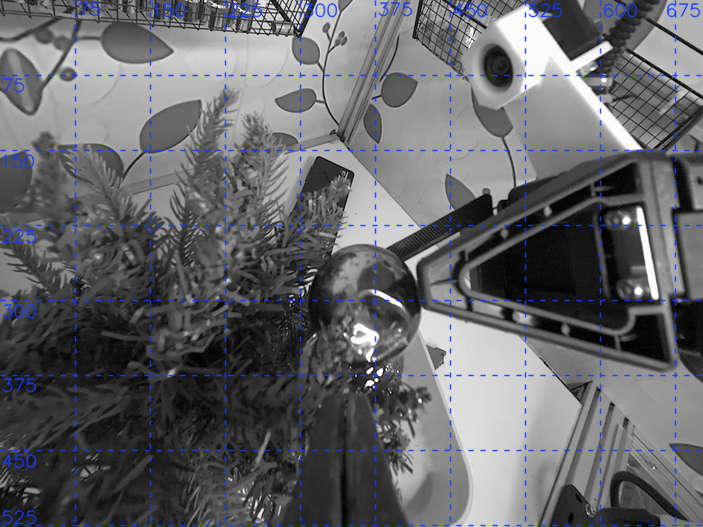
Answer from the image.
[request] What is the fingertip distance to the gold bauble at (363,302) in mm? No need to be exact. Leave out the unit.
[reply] 34
